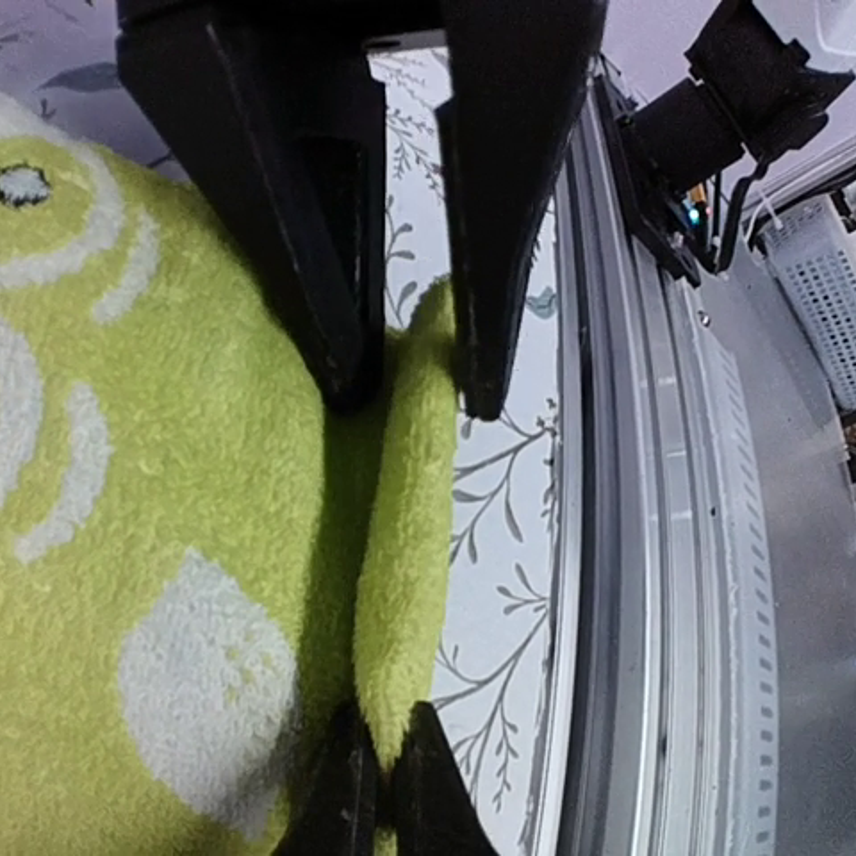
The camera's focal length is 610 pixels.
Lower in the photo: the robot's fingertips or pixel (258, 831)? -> Pixel (258, 831)
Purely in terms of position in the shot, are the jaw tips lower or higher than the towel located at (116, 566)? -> Lower
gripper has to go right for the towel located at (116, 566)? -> No
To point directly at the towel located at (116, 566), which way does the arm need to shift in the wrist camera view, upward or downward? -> Up
